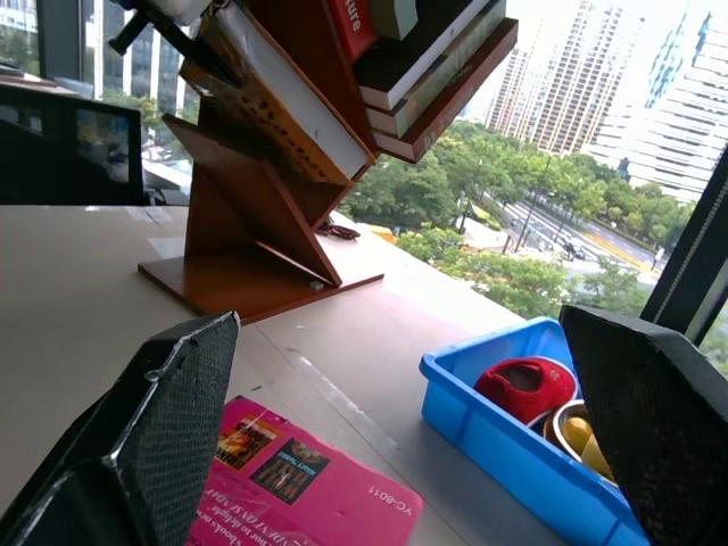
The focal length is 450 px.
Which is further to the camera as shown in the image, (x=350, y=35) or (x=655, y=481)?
(x=350, y=35)

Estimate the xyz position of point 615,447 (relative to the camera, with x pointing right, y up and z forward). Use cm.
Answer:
(4.6, -3.1, 8.0)

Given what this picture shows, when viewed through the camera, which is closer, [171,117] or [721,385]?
[721,385]

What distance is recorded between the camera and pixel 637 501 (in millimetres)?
73

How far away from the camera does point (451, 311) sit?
666 millimetres

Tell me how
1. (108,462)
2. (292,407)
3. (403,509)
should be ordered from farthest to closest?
(292,407) → (403,509) → (108,462)

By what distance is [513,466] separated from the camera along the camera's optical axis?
33.3 centimetres

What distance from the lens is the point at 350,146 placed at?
445 millimetres

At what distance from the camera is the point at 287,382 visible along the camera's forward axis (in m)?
0.414

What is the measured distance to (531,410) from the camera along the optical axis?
14.83 inches

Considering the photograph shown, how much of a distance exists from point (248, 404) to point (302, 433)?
49mm

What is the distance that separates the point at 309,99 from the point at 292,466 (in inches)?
11.48

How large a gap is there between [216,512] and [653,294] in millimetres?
613

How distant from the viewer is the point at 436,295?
27.90 inches

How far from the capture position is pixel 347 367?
1.509 feet

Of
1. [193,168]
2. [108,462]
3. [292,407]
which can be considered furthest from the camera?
[193,168]

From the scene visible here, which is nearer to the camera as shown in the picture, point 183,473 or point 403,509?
point 183,473

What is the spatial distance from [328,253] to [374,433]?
0.417m

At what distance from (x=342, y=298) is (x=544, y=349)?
0.263 meters

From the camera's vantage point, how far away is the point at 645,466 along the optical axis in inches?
2.80

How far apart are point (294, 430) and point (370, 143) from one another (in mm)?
311

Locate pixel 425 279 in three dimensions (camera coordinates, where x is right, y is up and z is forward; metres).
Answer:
(0.115, -0.010, 0.761)

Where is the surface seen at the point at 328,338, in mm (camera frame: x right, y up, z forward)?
(-34, -74, 508)
